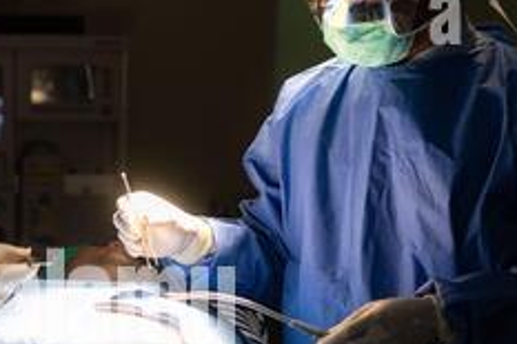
Where along the depth axis is the surgical mask at pixel (367, 43), counting from the camera (feet)? Leave out the unit.

9

